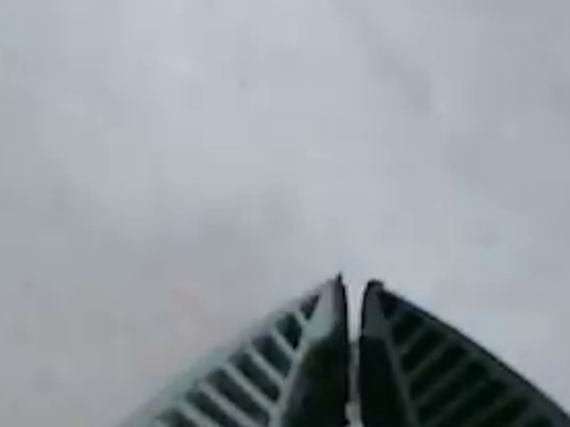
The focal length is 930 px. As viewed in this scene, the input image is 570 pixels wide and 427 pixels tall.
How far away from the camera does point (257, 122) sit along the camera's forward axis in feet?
0.557

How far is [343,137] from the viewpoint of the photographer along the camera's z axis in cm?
16.6

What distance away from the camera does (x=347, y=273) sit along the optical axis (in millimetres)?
161

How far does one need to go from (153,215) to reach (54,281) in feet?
0.069

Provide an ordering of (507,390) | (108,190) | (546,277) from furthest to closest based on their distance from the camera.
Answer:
(108,190), (546,277), (507,390)

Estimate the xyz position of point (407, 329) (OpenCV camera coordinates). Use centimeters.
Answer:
(1.5, 1.5, 11.7)

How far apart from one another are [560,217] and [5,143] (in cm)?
10.3

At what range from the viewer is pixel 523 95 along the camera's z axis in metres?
0.159

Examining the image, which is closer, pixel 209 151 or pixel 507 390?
pixel 507 390

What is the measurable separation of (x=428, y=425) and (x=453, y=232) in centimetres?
6.3

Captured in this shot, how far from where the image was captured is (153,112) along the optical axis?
175mm

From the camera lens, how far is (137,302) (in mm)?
170

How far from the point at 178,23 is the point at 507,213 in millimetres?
71

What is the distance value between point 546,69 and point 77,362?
0.097 metres

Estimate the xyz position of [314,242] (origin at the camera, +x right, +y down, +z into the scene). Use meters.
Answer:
(0.005, 0.005, 0.164)

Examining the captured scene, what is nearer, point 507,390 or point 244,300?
point 507,390

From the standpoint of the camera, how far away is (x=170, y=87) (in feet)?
0.574

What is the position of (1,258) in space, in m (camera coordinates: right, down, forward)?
(-0.051, 0.008, 0.177)

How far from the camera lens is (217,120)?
0.172 metres

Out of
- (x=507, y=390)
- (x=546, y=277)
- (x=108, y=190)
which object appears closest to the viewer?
(x=507, y=390)

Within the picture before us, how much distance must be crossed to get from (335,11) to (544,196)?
5.1cm

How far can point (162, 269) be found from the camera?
6.67 inches

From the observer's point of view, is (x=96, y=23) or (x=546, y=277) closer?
(x=546, y=277)
